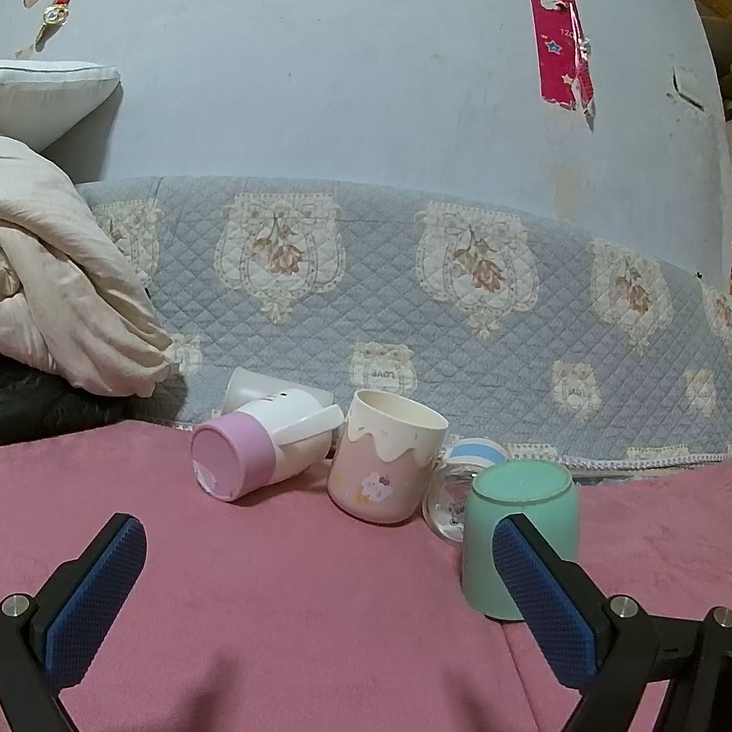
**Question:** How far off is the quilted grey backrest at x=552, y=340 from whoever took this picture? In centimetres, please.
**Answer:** 54.3cm.

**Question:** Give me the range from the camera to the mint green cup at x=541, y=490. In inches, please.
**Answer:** 9.3in.

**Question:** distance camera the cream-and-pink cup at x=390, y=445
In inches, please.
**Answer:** 12.1in.

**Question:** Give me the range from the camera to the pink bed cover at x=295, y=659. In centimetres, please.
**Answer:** 17.7cm.

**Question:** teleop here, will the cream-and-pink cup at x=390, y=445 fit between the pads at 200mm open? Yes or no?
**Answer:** Yes.

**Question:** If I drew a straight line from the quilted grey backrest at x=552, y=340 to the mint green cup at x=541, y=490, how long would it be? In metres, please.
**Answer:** 0.392m.

